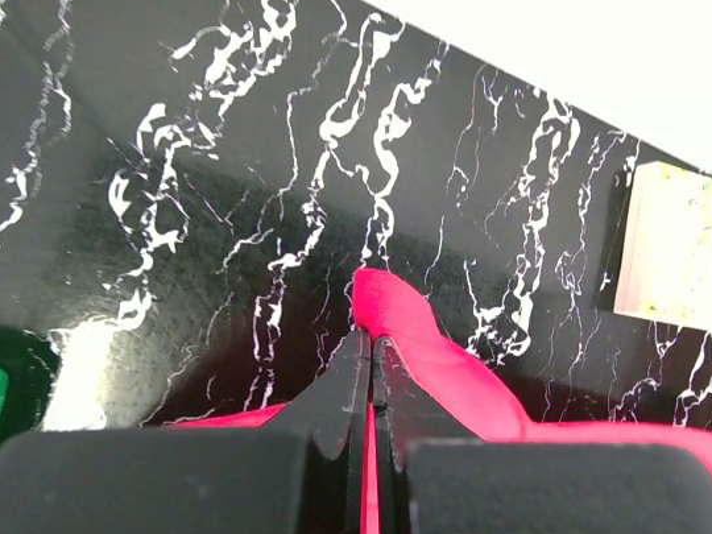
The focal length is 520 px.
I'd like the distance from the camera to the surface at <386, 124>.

384 mm

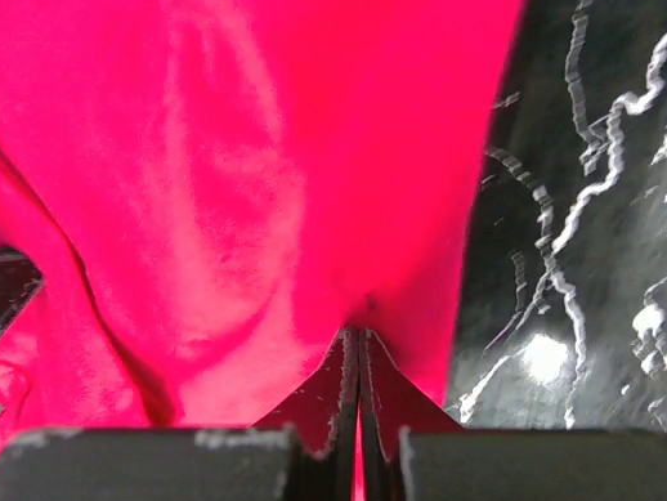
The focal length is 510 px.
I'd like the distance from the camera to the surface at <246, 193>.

141 mm

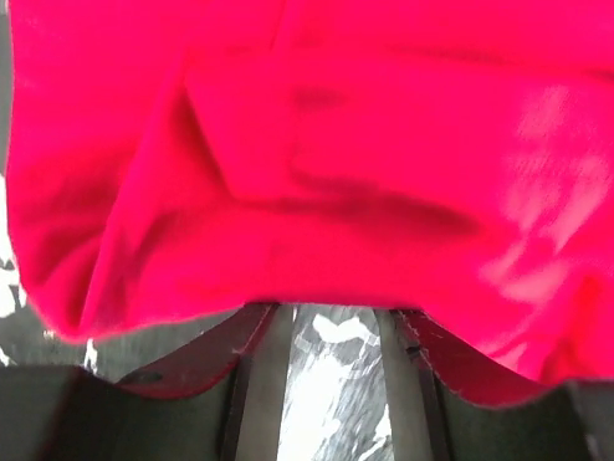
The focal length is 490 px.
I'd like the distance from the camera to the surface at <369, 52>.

109 mm

